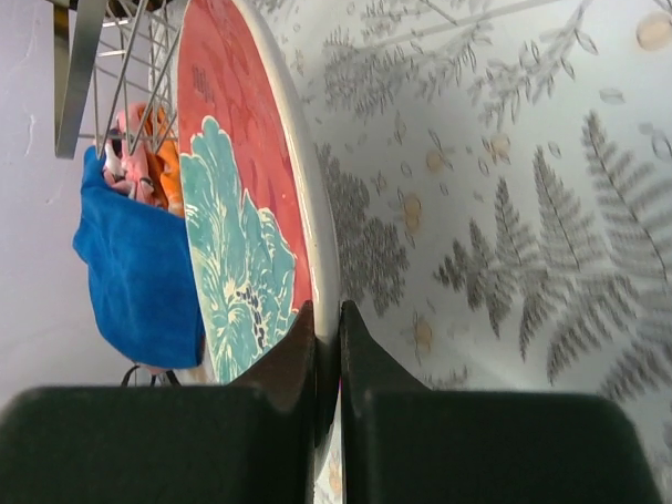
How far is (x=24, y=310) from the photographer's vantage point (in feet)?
2.200

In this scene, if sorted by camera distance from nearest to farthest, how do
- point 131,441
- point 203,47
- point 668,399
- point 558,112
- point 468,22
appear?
1. point 131,441
2. point 668,399
3. point 558,112
4. point 468,22
5. point 203,47

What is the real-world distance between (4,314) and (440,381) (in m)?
0.720

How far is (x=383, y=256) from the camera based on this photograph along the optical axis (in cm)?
22.5

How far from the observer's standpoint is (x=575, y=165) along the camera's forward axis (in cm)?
14.5

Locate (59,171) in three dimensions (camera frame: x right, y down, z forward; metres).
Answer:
(-0.406, -0.119, 0.632)

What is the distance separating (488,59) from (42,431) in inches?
7.21

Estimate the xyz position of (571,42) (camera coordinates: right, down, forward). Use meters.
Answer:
(0.079, -0.070, 0.144)

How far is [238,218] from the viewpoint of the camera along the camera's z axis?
229 millimetres

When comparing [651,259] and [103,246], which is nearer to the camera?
[651,259]

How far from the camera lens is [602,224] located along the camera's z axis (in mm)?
139

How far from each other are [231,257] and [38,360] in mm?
657

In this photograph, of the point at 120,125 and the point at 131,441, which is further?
the point at 120,125

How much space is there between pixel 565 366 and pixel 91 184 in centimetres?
47.2

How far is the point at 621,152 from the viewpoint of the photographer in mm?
134

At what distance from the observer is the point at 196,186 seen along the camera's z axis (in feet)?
0.882

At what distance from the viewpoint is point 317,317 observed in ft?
0.361

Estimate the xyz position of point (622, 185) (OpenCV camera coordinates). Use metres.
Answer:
(0.089, -0.021, 0.134)

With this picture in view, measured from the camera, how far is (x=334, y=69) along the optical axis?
252 mm

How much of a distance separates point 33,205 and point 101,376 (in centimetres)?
33.0

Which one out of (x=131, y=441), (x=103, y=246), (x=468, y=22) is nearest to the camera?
(x=131, y=441)

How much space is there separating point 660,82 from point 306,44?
0.206 meters

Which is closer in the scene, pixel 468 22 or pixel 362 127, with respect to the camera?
pixel 468 22
